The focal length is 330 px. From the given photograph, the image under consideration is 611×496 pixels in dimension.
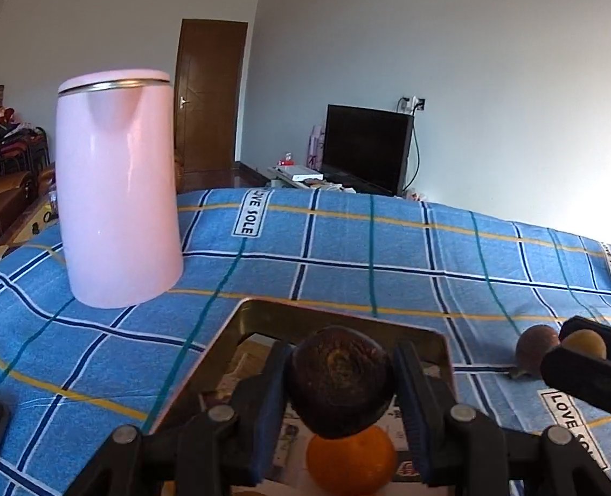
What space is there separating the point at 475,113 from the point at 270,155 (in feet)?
8.22

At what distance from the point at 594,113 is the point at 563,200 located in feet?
1.28

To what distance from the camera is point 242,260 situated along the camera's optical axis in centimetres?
37.7

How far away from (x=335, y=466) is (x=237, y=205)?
35.4cm

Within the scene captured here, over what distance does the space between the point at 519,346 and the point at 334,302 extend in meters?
0.18

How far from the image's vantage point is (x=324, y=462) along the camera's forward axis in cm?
13.4

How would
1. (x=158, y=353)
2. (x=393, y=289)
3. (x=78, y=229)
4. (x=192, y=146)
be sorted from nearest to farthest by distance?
(x=158, y=353) < (x=78, y=229) < (x=393, y=289) < (x=192, y=146)

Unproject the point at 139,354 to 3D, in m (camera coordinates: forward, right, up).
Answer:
(0.225, -0.132, -0.080)

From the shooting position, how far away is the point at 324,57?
2356mm

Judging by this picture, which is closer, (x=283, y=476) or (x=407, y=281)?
(x=283, y=476)

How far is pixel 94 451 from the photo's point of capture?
0.455 feet

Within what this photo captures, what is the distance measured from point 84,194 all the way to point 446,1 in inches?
73.84

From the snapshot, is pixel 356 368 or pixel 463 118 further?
pixel 463 118

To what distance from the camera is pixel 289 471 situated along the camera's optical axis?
154 millimetres

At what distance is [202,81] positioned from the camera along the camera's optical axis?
371.4 centimetres

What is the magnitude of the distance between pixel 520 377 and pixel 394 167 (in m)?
1.53

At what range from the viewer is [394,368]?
0.344 feet

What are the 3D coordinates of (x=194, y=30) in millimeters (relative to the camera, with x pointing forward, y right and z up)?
(3336, -1475, 2745)

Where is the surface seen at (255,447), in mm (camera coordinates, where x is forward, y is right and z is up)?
(68, -13, -48)

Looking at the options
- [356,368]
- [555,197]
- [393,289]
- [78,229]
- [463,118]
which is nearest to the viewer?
[356,368]

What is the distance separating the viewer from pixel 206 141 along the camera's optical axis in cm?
409.1

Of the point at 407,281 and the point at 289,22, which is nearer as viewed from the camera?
the point at 407,281

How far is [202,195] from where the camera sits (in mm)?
450
